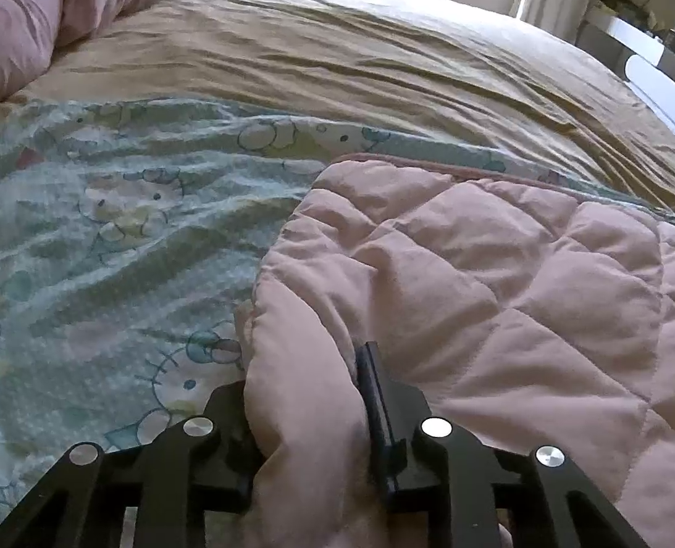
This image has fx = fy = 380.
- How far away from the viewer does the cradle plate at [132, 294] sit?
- Not in frame.
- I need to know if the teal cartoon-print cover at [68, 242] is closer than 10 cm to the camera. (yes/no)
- No.
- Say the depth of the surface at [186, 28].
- About 54 cm.
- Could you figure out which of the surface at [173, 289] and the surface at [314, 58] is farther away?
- The surface at [314, 58].
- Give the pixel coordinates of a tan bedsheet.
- [346, 45]
